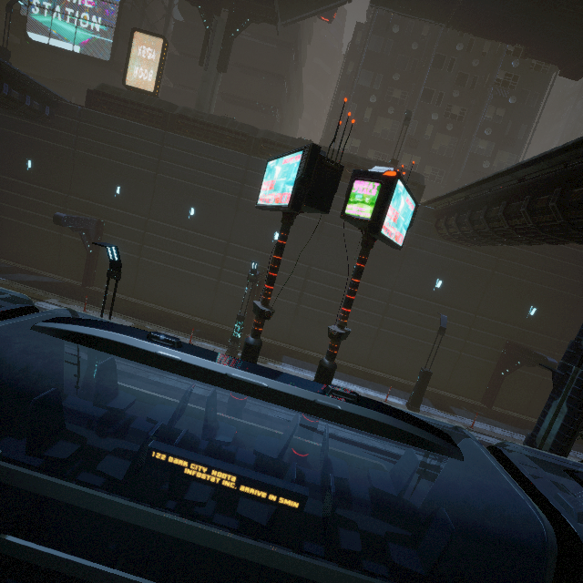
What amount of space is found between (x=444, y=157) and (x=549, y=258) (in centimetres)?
1518

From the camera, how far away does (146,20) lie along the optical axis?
32188 mm

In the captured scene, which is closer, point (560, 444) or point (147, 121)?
point (560, 444)

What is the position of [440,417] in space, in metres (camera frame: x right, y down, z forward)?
(8.50, 7.20, 16.64)

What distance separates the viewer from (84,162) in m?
20.3

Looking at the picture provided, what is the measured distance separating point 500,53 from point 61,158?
37.6 m

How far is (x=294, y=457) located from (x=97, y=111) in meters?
24.4

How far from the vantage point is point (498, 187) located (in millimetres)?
13234

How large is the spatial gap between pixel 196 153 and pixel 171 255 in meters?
7.20

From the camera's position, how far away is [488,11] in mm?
20266

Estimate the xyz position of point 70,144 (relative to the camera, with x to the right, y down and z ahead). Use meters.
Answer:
(-15.30, -10.19, 20.19)

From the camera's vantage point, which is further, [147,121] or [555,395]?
[147,121]

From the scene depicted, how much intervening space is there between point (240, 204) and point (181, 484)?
1837 cm

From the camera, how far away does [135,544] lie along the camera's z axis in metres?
5.07

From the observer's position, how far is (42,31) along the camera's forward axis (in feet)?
95.4

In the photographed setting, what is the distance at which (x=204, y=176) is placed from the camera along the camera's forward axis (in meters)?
19.9

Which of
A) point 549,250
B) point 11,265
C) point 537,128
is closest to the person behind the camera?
point 549,250

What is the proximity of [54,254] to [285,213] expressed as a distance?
21943 millimetres

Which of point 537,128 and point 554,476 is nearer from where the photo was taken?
point 554,476

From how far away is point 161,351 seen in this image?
4141mm

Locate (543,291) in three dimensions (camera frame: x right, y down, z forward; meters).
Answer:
(16.96, -0.03, 19.62)

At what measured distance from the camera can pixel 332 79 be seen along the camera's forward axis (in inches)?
3076

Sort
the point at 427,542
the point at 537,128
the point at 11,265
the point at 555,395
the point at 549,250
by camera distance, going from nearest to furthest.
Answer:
the point at 427,542 < the point at 555,395 < the point at 549,250 < the point at 11,265 < the point at 537,128
